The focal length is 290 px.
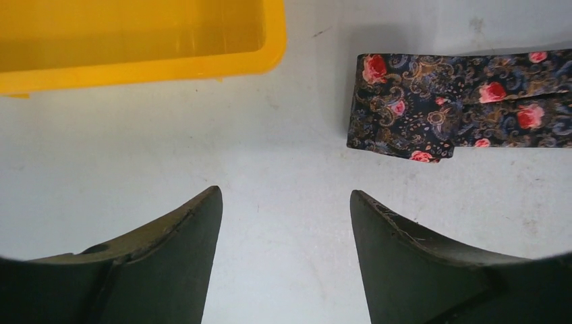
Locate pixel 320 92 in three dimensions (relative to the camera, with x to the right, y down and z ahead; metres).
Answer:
(0.025, -0.056, 0.229)

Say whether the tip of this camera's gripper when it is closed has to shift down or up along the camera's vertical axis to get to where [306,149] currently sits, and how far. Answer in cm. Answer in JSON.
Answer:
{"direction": "up", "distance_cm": 2.8}

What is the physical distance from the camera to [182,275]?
10.0 cm

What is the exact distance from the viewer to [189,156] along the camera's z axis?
9.26 inches

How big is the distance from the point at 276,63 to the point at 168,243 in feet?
0.39

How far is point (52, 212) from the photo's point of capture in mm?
241

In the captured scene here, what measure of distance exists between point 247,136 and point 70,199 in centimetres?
15.8

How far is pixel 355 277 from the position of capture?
24.9 centimetres

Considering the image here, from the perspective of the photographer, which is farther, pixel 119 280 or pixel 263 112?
pixel 263 112

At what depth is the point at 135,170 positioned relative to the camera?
0.776ft

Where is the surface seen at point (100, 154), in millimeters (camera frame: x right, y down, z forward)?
(-153, -7, 235)

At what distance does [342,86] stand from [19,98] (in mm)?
257

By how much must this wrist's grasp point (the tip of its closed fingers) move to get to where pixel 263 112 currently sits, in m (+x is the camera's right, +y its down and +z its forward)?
(-0.017, -0.058, 0.081)

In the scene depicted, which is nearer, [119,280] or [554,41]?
[119,280]

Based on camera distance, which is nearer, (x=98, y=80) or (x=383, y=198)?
(x=98, y=80)

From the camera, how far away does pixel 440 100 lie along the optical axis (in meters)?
0.17

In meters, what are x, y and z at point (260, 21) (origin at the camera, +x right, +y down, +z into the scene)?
(-0.021, -0.108, 0.221)

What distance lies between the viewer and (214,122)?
9.12 inches

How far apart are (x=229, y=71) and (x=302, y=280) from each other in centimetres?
18.1

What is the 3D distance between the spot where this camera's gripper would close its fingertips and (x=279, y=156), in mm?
89

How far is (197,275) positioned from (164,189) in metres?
0.14

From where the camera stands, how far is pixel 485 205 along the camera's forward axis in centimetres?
24.1

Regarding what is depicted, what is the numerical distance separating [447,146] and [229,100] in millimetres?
159

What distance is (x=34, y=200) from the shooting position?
24.0 cm

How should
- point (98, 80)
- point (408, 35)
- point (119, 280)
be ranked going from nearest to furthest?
point (119, 280) < point (98, 80) < point (408, 35)

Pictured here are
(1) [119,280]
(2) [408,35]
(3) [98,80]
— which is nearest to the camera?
(1) [119,280]

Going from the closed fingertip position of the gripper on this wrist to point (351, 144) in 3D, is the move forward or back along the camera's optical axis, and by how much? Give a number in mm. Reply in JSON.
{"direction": "forward", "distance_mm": 62}
